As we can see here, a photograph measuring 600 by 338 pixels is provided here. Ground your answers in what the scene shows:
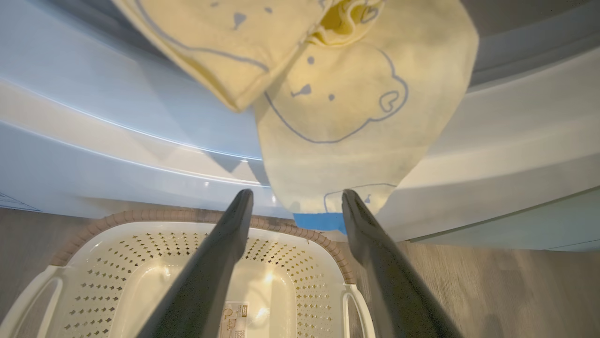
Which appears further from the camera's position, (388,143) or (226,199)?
(226,199)

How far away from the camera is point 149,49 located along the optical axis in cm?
10.3

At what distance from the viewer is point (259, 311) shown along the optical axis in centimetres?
33.8

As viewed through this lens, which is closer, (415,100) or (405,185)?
(415,100)

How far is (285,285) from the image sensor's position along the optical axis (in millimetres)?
336

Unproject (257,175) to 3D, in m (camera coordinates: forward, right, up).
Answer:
(0.185, -0.034, -0.010)

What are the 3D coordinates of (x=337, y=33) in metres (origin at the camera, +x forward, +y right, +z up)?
(0.095, 0.016, 0.054)

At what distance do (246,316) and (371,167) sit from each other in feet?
1.04

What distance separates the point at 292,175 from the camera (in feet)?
0.46

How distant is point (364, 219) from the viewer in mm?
84

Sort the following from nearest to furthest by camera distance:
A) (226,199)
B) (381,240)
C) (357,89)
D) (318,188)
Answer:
(381,240)
(357,89)
(318,188)
(226,199)

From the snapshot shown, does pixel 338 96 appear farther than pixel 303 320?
No

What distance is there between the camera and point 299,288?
30.9 cm

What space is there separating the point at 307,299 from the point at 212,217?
0.529 ft

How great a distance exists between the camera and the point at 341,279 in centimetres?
24.5

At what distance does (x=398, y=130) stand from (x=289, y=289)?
291 millimetres

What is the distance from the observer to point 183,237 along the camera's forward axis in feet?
0.90

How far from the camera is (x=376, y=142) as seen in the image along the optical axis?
0.412ft

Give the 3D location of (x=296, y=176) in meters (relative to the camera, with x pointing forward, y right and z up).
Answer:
(0.141, -0.002, -0.008)

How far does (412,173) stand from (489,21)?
0.11m

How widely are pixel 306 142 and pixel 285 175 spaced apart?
2.9cm

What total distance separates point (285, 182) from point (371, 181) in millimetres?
55

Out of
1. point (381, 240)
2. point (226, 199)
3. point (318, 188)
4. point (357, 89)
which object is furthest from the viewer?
point (226, 199)
